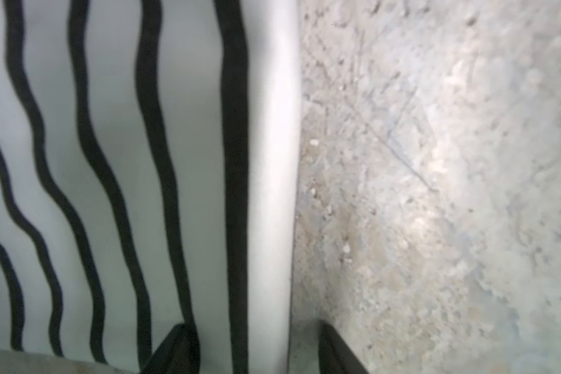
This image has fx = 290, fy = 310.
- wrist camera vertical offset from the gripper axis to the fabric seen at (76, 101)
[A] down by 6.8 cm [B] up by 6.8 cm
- [B] up by 6.8 cm
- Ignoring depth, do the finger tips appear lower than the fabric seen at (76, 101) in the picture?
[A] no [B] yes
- [B] yes
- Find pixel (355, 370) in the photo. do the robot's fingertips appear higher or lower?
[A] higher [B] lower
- [A] higher
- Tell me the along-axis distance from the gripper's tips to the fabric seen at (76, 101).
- 1.7 cm
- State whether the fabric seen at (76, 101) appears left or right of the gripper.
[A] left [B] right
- [A] left
